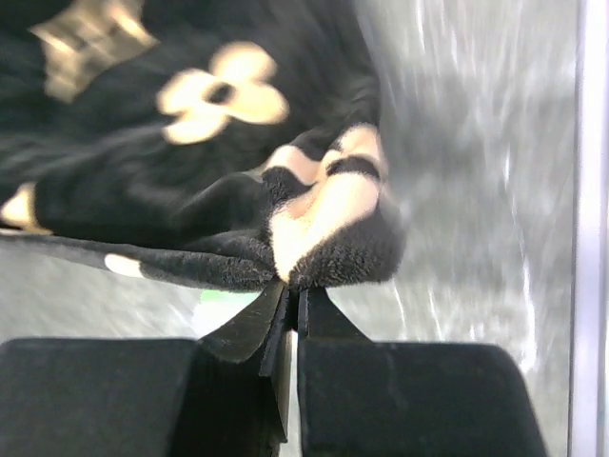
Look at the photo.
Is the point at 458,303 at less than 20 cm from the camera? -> Nope.
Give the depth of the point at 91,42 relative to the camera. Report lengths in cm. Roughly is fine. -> About 40 cm.
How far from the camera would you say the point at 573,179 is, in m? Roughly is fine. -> About 0.34 m.
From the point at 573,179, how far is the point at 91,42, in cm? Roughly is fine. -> About 51 cm.
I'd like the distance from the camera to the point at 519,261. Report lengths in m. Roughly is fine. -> About 0.35 m.
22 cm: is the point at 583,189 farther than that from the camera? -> Yep.
